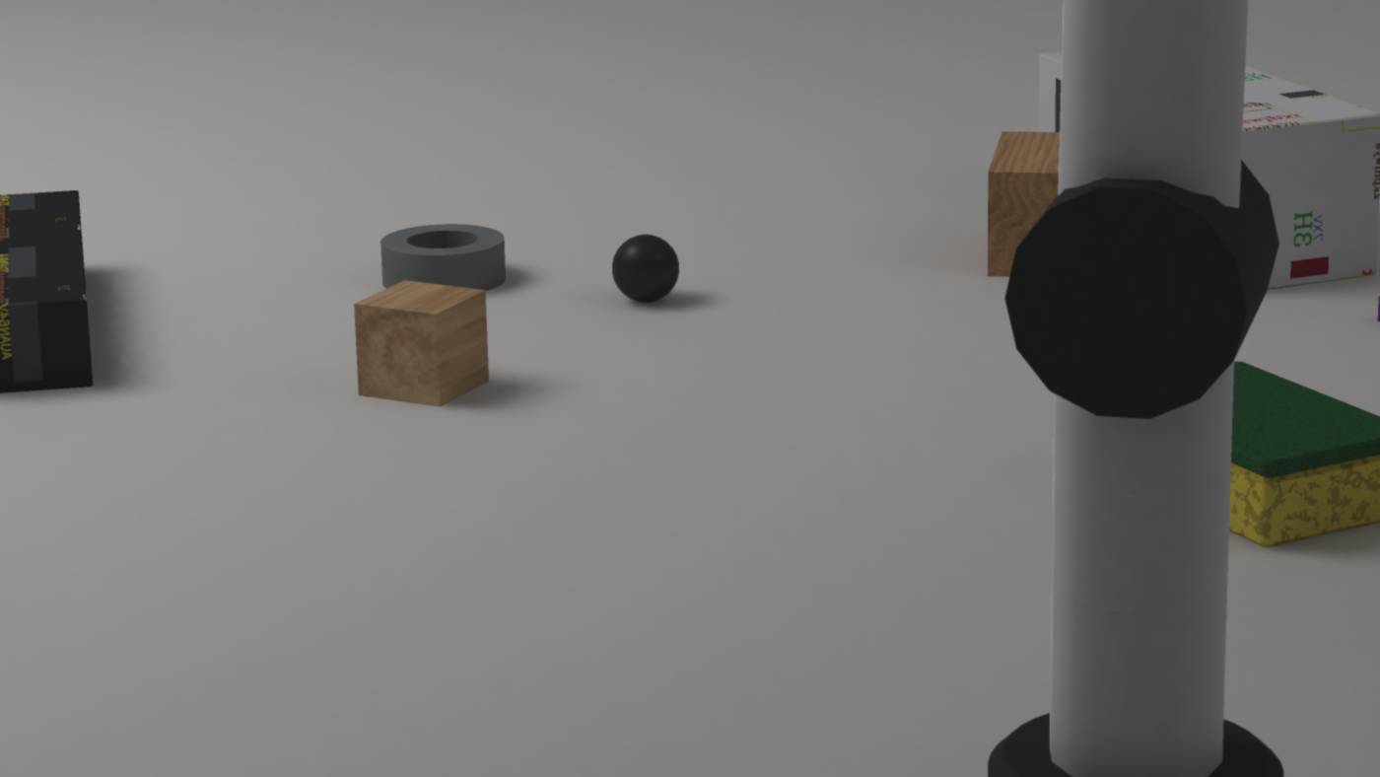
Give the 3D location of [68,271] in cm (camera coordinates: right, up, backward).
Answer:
(-25.7, 4.8, -139.9)

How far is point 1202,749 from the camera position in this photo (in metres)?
0.89

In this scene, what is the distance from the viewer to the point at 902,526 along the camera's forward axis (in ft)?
3.91

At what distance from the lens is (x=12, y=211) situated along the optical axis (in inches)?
59.04

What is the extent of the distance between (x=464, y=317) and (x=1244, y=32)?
55.5cm

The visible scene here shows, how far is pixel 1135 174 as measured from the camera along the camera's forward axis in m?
0.84

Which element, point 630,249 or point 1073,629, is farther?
point 630,249

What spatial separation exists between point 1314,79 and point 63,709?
1.04 meters

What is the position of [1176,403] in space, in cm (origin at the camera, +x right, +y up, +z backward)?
(12.1, -0.4, -84.3)

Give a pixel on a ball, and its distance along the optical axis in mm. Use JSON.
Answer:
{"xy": [646, 268], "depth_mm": 1458}

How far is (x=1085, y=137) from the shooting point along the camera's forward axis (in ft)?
2.77

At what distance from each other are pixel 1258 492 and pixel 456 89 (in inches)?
33.16

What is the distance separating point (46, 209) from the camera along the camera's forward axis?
1.50 metres

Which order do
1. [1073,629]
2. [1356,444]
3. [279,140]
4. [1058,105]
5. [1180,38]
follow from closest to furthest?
[1180,38]
[1073,629]
[1356,444]
[1058,105]
[279,140]

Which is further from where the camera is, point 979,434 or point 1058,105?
point 1058,105

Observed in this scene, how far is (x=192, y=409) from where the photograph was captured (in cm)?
133.8

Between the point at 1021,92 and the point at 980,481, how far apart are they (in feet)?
2.19

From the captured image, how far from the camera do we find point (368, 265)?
5.063ft
